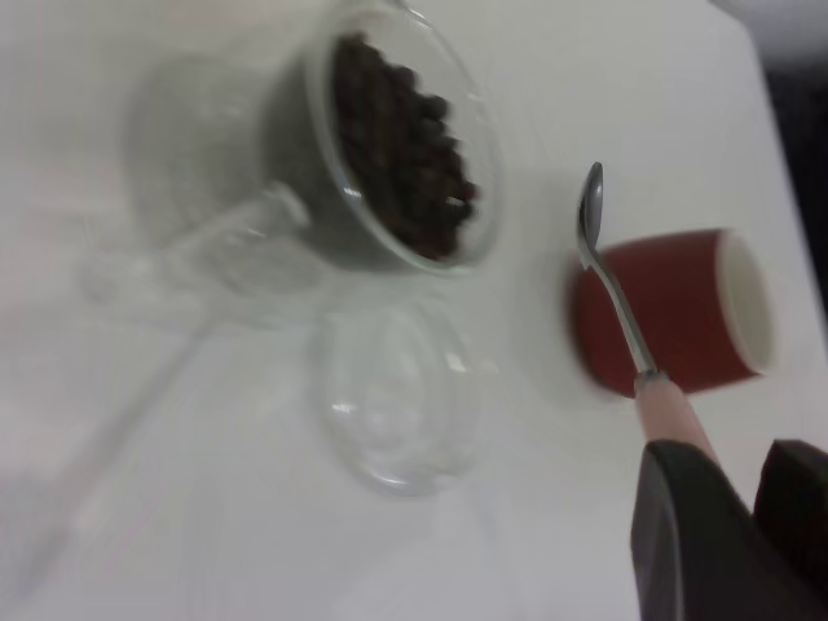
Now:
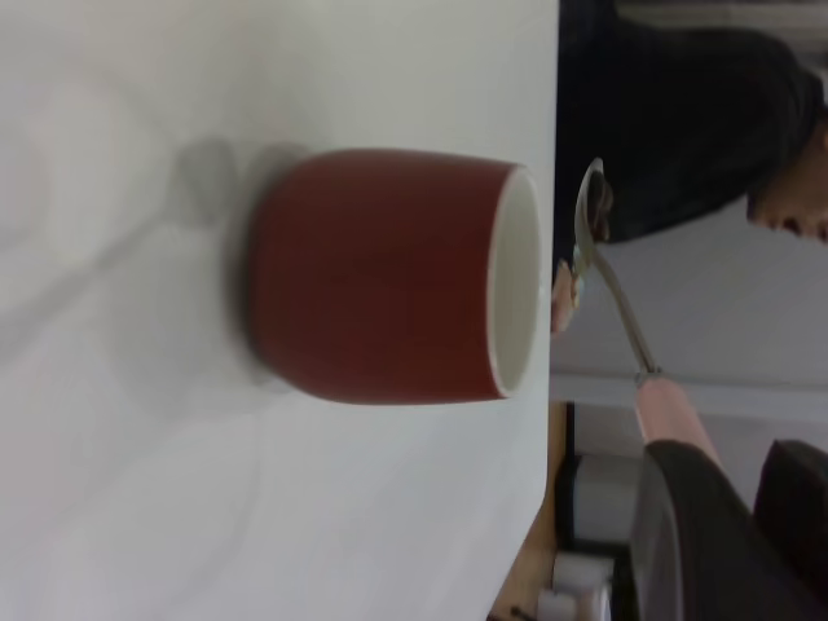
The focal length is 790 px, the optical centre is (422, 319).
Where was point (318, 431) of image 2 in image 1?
[636, 436]
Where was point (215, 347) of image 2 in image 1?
[565, 371]
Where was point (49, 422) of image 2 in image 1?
[498, 399]
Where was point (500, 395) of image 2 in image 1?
[751, 372]
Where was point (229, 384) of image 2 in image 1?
[576, 394]
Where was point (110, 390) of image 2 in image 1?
[520, 387]
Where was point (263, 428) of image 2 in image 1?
[600, 426]
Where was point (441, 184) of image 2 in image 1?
[687, 251]
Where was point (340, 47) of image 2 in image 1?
[608, 189]
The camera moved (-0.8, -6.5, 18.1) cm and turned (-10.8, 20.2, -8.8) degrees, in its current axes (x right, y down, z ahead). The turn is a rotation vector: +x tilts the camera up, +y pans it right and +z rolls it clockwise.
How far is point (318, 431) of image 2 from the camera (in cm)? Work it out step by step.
In image 1: (636, 436)
Lens distortion: small
Corrected for the turn = (636, 436) rotated by (10.8, -20.2, 8.8) degrees = (344, 293)
Disparity in y = 293 − 431 = -138 px
Pixels from centre = 293 − 319 = -26 px
Depth = (focal length × move down − pixels from centre × move ahead) ÷ disparity = (790 × (-6.5) − (-26) × 18.1) ÷ (-138) = (-5135 − (-470.6)) ÷ (-138) = -4664.4 ÷ (-138) = 33.8 cm
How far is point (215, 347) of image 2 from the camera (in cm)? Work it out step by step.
In image 1: (565, 371)
Lens distortion: small
Corrected for the turn = (565, 371) rotated by (10.8, -20.2, 8.8) degrees = (286, 220)
Disparity in y = 220 − 347 = -127 px
Pixels from centre = 220 − 319 = -99 px
Depth = (focal length × move down − pixels from centre × move ahead) ÷ disparity = (790 × (-6.5) − (-99) × 18.1) ÷ (-127) = (-5135 − (-1791.9)) ÷ (-127) = -3343.1 ÷ (-127) = 26.3 cm
